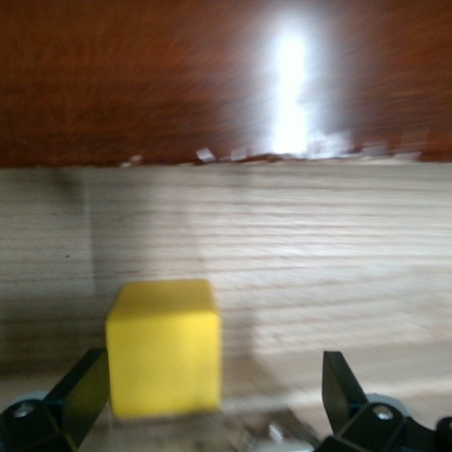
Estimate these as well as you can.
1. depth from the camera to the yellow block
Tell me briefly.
About 15.3 cm.
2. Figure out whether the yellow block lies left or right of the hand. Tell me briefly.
Left, I think.
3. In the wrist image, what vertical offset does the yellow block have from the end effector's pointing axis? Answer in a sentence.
Go 2.1 cm up.
